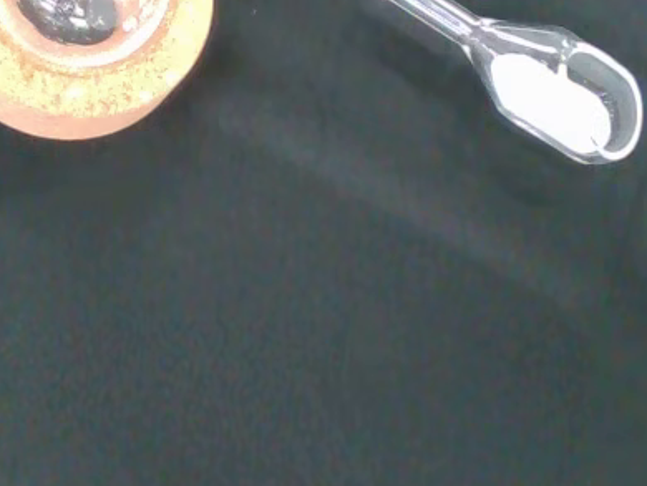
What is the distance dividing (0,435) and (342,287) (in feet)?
0.368

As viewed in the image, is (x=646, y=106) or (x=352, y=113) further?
(x=646, y=106)

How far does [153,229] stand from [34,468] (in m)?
0.076

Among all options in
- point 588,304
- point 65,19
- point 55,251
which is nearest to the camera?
point 65,19

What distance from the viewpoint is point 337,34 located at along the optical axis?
1.110 feet

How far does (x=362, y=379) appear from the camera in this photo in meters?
0.324

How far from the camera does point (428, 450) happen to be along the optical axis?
0.330 m

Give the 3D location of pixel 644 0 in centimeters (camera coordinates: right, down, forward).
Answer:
(12.2, -9.3, 39.0)

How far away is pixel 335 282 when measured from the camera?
325mm

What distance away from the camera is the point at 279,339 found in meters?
0.315

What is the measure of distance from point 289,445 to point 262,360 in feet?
0.087

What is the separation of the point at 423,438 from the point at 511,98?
0.392 ft

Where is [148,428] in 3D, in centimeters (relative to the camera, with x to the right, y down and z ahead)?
(-5.1, 5.4, 29.6)

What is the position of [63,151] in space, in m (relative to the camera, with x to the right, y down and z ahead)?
(-0.077, -0.027, 0.298)

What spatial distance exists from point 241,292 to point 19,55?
3.84 inches

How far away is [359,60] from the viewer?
0.340 m

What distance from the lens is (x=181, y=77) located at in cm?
28.7

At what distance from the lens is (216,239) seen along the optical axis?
0.312 metres

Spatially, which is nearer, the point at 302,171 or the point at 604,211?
the point at 302,171

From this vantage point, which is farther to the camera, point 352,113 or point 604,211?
point 604,211

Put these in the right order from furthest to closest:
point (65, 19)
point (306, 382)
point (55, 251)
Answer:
point (306, 382)
point (55, 251)
point (65, 19)

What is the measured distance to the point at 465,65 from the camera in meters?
0.355

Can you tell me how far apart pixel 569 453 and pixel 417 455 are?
0.186 feet
